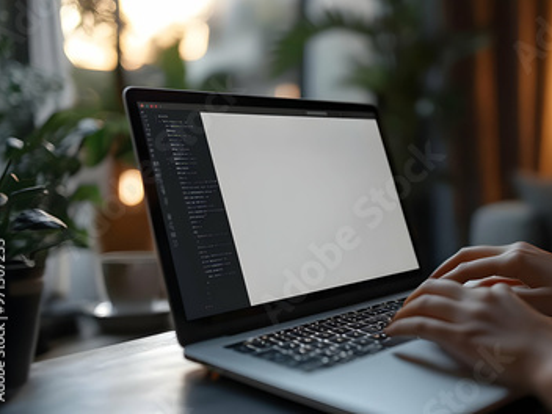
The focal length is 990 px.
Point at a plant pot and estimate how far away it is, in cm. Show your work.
Position in the image: (22, 319)
Edge pixels: (18, 388), (25, 264)
Size in pixels = sqrt((25 - 18)**2 + (388 - 264)**2) = 124 px
Actual size ~ 11.9 cm
Distance from the camera = focal length * actual size / size in pixels = 990 * 11.9 / 124 = 95.0 cm
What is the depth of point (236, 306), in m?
1.052
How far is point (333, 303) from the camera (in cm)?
115.7
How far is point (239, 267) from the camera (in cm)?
107.4
